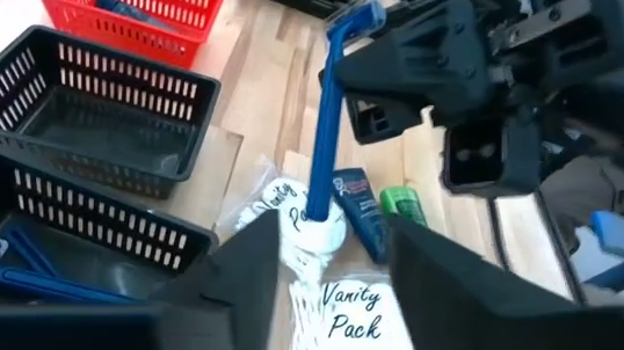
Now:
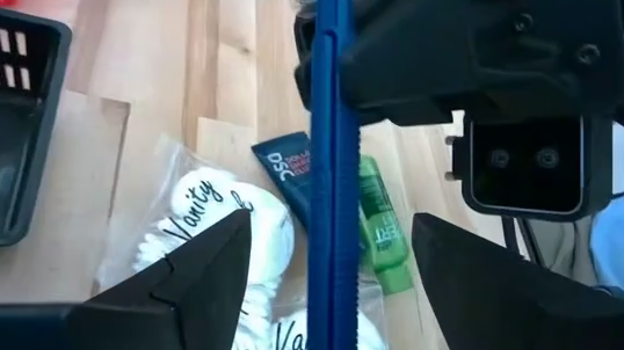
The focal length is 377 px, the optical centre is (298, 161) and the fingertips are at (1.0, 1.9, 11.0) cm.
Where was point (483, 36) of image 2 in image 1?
[412, 62]
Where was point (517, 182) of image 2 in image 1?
[473, 167]
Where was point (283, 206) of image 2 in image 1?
[339, 210]
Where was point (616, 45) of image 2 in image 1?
[483, 69]
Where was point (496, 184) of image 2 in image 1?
[462, 170]
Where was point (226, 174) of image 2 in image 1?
[301, 183]
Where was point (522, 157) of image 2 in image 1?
[475, 150]
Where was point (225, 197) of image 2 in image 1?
[298, 194]
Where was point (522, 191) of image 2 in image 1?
[475, 172]
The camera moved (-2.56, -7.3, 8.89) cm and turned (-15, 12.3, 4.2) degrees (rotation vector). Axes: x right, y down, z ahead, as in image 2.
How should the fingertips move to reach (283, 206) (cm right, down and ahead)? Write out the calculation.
Match in image 1: (339, 210)
Lens distortion: small
With the camera's turn undone = (339, 210) rotated by (15, -12.3, -4.2) degrees = (257, 110)
Parallax in y = 110 - 206 = -96 px
Pixels from centre = 110 - 161 = -51 px
Depth = (focal length * move down - pixels from centre * move ahead) / parallax = (377 * (-7.3) - (-51) * 8.89) / (-96) = (-2752.1 - (-453.39)) / (-96) = -2298.71 / (-96) = 23.9 cm
Right of the camera = (x - centre x) * depth / focal length = (283 - 298) * 23.9 / 377 = -1.0 cm
Down from the camera = (y - centre y) * depth / focal length = (206 - 161) * 23.9 / 377 = 2.9 cm
From the fingertips = (right, down, depth) - fingertips = (-1.0, 2.9, 23.9) - (1.0, 1.9, 11.0) = (-2.0, 1.0, 12.9) cm
Between the fingers? no
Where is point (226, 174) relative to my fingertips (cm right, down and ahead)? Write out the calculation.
Match in image 1: (301, 183)
Lens distortion: small
With the camera's turn undone = (301, 183) rotated by (15, -12.3, -4.2) degrees = (216, 85)
Parallax in y = 85 - 174 = -89 px
Pixels from centre = 85 - 161 = -76 px
Depth = (focal length * move down - pixels from centre * move ahead) / parallax = (377 * (-7.3) - (-76) * 8.89) / (-89) = (-2752.1 - (-675.64)) / (-89) = -2076.46 / (-89) = 23.3 cm
Right of the camera = (x - centre x) * depth / focal length = (226 - 298) * 23.3 / 377 = -4.4 cm
Down from the camera = (y - centre y) * depth / focal length = (174 - 161) * 23.3 / 377 = 0.8 cm
From the fingertips = (right, down, depth) - fingertips = (-4.4, 0.8, 23.3) - (1.0, 1.9, 11.0) = (-5.4, -1.1, 12.3) cm
Between the fingers? no
